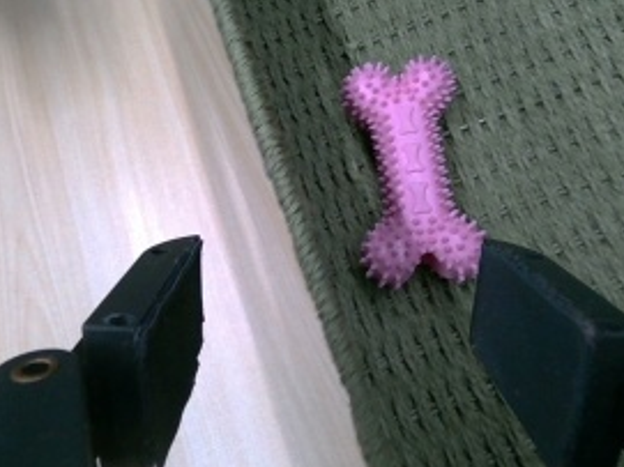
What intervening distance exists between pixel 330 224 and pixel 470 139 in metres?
0.09

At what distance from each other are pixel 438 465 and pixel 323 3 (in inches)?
10.47

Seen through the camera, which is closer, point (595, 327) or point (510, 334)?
point (595, 327)

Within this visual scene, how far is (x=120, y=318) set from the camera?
7.1 centimetres

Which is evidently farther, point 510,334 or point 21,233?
point 21,233

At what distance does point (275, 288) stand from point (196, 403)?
72mm

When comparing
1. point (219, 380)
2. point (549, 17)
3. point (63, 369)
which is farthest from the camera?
point (549, 17)

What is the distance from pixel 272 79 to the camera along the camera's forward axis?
299 mm

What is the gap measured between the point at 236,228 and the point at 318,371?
9.0 cm

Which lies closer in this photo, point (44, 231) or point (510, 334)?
point (510, 334)

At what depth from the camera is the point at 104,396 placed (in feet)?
0.23

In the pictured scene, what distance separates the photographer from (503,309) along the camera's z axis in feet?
0.30

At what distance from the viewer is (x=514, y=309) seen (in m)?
0.09

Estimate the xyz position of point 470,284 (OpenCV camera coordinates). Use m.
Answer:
(0.077, 0.025, 0.248)

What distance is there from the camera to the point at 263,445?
9.70 inches

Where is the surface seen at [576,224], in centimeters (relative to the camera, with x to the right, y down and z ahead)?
(13.0, -0.4, 25.1)

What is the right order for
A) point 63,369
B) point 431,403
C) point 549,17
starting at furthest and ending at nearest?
point 549,17, point 431,403, point 63,369

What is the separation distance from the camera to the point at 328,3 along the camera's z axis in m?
0.31

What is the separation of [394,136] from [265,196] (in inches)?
3.17

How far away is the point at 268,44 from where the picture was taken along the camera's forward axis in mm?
306

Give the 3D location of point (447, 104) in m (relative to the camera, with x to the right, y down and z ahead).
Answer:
(0.075, -0.071, 0.279)

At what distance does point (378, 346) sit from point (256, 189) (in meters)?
0.11

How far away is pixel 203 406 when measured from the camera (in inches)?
10.07
